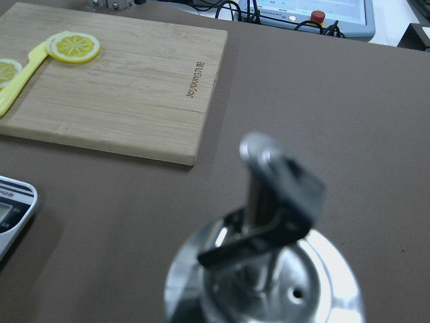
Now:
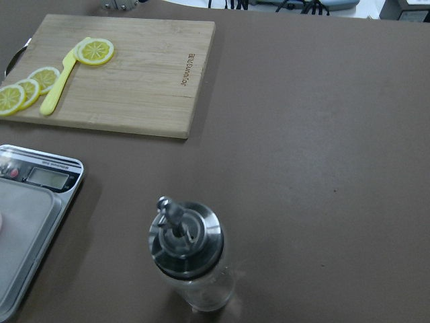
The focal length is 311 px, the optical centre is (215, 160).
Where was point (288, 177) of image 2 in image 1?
[336, 228]
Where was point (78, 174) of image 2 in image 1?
[27, 206]
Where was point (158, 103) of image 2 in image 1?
[156, 116]
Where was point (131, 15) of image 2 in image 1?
[124, 15]
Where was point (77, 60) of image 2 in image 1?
[49, 54]
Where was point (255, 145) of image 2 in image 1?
hidden
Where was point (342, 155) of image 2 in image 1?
[401, 201]
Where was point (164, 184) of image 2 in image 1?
[157, 229]
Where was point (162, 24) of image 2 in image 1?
[163, 27]
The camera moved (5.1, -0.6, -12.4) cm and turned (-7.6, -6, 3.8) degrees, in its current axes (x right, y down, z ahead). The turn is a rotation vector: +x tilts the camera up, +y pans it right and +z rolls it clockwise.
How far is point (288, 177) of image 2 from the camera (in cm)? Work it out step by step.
In image 1: (336, 228)
Lens distortion: small
Without the rotation = (336, 228) rotated by (7.6, 6, -3.8) degrees = (376, 179)
Disparity in x = 376 − 288 = 88 px
Pixels from centre = 376 − 215 = 161 px
Depth = (focal length × move right − pixels from centre × move ahead) ÷ disparity = (311 × 5.1 − 161 × (-12.4)) ÷ 88 = (1586.1 − (-1996.4)) ÷ 88 = 3582.5 ÷ 88 = 40.7 cm
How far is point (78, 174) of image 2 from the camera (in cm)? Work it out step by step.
In image 1: (27, 206)
Lens distortion: small
Without the rotation = (27, 206) rotated by (7.6, 6, -3.8) degrees = (73, 174)
Disparity in x = 73 − 78 = -5 px, too small to triangulate
Depth by eye ≈ 40.8 cm
